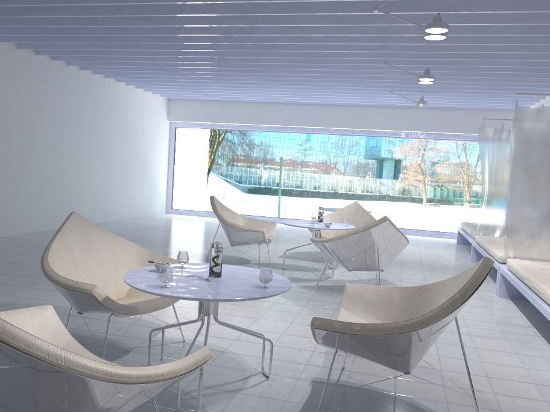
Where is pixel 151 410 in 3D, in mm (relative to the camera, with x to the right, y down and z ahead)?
(-544, 903, 2339)

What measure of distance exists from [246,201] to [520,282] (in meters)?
8.95

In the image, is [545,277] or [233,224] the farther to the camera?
[233,224]

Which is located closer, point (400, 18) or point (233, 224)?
point (400, 18)

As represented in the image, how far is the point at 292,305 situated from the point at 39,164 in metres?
4.89

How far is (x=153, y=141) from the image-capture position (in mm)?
10856

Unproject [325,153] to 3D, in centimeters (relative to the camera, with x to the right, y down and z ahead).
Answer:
(117, -122, 1243)

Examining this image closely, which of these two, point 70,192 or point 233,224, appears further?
point 70,192

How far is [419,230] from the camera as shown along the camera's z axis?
1044 cm

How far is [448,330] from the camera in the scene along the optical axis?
3926mm

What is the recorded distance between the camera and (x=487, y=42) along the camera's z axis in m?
5.28

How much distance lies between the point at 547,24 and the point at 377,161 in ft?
24.1

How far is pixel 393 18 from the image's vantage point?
4.80 metres

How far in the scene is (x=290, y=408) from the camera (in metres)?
2.46

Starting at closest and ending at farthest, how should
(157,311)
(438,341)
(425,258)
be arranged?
(438,341) < (157,311) < (425,258)

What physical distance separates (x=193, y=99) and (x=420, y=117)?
4612mm

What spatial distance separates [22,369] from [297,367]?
1.81 metres

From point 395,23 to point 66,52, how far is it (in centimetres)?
456

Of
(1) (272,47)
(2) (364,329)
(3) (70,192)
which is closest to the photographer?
(2) (364,329)

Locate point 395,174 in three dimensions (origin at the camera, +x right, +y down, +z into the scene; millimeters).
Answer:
(2706, -698, 12087)

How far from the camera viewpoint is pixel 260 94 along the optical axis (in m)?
9.80

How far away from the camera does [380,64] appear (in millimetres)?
6551

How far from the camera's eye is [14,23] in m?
5.73
